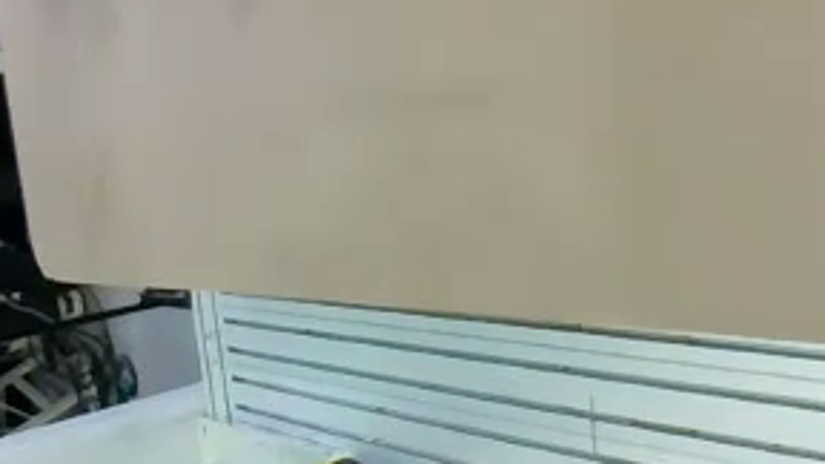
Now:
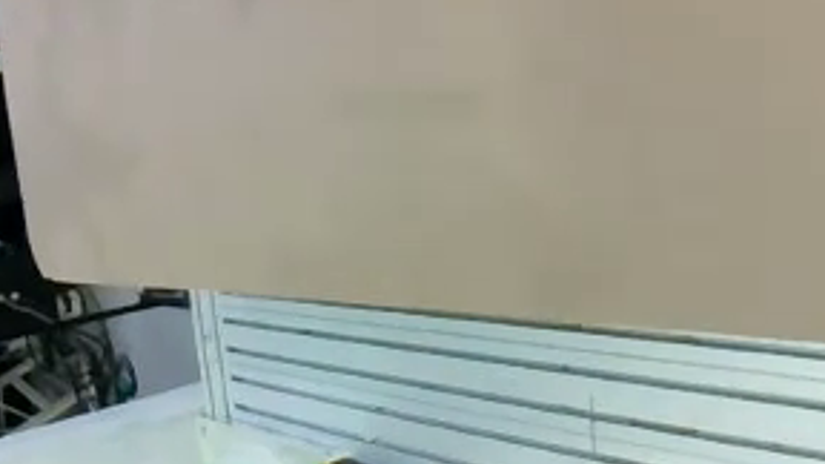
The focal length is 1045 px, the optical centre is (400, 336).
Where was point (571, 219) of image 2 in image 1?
[570, 219]
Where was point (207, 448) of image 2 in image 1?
[208, 448]
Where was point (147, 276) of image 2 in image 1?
[147, 276]
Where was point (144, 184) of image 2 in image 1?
[145, 184]
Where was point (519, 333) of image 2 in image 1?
[519, 333]
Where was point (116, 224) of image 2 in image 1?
[116, 224]
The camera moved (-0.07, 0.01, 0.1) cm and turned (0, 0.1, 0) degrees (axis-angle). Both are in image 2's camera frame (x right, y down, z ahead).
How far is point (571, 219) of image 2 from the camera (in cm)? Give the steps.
Match in image 1: (570, 219)
Lens distortion: small
Corrected for the turn = (570, 219) rotated by (0, -0.1, 0) degrees = (568, 219)
Disparity in x = 568 − 571 = -3 px, too small to triangulate
Depth ≈ 50.4 cm
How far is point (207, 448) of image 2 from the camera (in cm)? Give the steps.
Match in image 1: (208, 448)
Lens distortion: small
Corrected for the turn = (208, 448) rotated by (0, -0.1, 0) degrees = (206, 448)
Disparity in x = 206 − 207 = -1 px, too small to triangulate
Depth ≈ 107.7 cm
